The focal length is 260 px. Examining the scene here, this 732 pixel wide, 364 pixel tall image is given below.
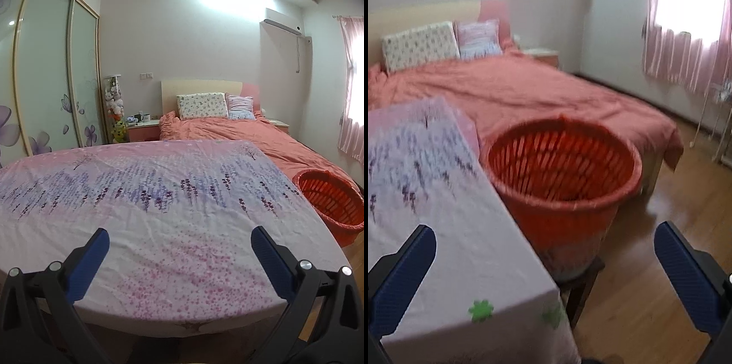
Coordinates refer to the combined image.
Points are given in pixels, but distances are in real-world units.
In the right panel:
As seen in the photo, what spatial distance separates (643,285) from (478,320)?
89.5 centimetres

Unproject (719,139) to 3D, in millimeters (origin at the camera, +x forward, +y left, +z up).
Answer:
(1829, -1397, 308)

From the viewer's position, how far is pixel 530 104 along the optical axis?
1190mm

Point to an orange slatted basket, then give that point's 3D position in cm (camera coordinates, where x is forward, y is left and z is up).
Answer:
(564, 168), at (56.2, -3.1, 2.9)

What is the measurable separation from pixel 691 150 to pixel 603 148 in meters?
1.616

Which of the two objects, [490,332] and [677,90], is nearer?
[490,332]

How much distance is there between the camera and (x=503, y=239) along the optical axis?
0.261 m

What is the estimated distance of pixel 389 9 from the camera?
1502mm

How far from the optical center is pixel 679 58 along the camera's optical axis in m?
1.926

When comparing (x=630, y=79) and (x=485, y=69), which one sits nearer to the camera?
(x=485, y=69)

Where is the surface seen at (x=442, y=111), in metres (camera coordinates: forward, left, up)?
(0.510, 0.228, 0.144)

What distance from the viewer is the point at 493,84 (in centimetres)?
144.7

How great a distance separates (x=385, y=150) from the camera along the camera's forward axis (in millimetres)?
377

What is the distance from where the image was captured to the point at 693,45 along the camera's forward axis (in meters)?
1.748

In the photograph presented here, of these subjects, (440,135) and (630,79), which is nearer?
(440,135)

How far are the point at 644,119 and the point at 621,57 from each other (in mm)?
1744

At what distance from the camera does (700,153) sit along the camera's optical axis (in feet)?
5.760

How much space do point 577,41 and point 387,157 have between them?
297.2 centimetres
